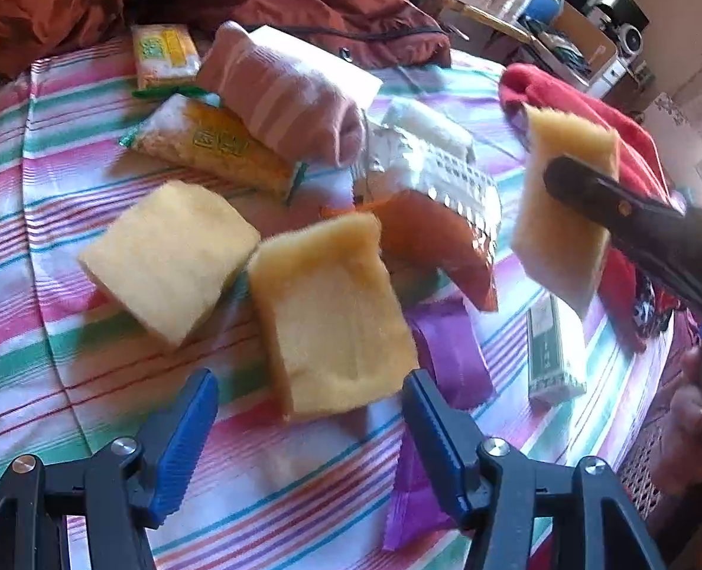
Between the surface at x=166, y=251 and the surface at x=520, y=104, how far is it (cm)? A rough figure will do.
I get 45 cm.

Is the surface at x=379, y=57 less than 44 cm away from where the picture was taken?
yes

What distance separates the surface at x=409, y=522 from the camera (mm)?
About 125 mm from the camera.

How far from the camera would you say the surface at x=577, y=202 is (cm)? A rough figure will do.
About 12 cm.

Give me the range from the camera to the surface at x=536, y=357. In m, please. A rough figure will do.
0.22 m from the camera.

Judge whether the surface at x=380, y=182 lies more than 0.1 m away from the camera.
yes

